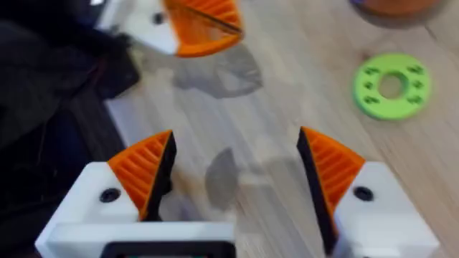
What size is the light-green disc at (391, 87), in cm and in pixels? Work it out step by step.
True size ≈ 8.8 cm
Opposite edges: (391, 54), (391, 119)
Apparent size = 119 − 54 = 65 px
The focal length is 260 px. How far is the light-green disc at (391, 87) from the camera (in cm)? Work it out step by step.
Distance = focal length × true size ÷ apparent size = 260 × 8.8 ÷ 65 = 35.2 cm
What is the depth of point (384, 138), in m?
0.35
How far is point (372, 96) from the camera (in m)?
0.34
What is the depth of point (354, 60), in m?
0.37
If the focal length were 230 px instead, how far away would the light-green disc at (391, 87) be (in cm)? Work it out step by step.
Distance = focal length × true size ÷ apparent size = 230 × 8.8 ÷ 65 = 31.1 cm
